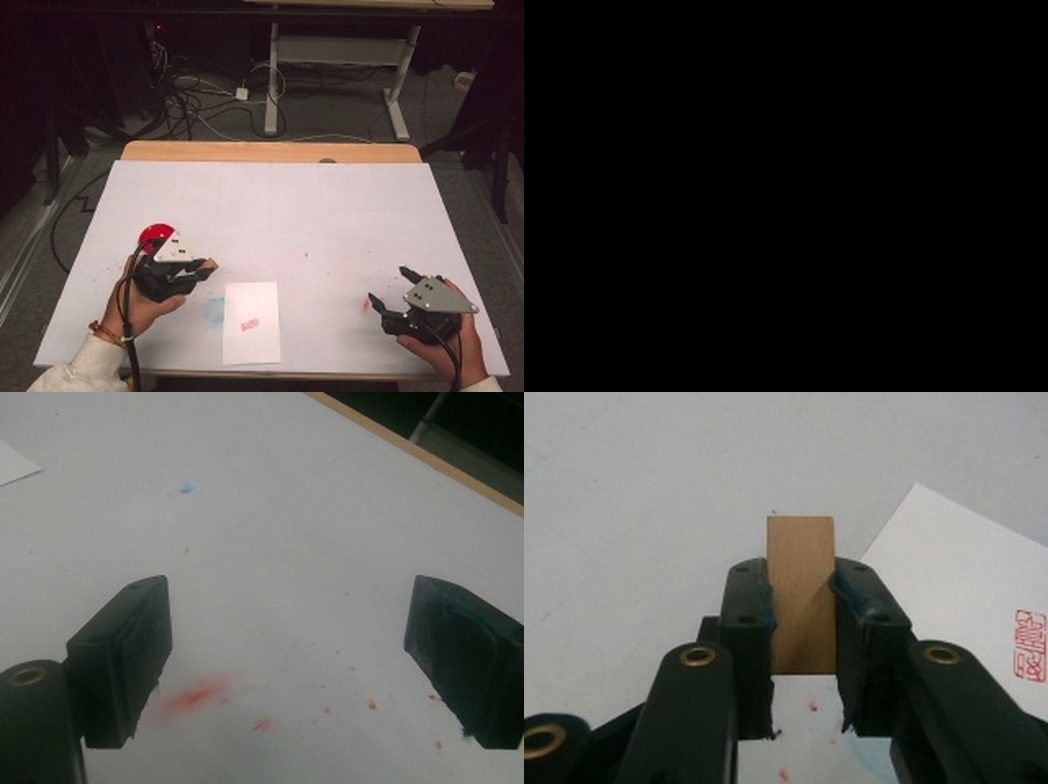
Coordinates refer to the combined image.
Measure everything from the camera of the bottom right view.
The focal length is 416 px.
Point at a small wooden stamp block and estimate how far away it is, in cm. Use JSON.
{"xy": [800, 595], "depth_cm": 10.4}
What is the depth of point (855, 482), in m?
0.217
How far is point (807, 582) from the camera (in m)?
0.105
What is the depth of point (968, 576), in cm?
19.1
